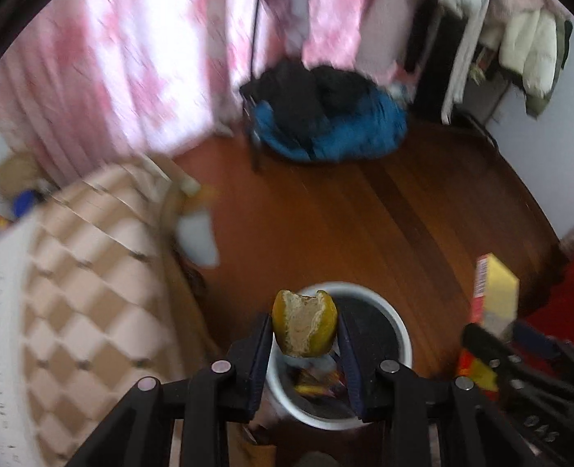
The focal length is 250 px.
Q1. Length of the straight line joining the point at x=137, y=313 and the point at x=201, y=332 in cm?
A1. 15.5

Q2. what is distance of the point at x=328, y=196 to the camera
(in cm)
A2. 86.6

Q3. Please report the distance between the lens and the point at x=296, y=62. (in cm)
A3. 78.3

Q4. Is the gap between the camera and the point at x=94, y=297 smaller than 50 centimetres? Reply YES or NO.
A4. YES

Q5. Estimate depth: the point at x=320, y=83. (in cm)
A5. 72.7

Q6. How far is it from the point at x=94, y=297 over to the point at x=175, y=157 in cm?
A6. 83.5

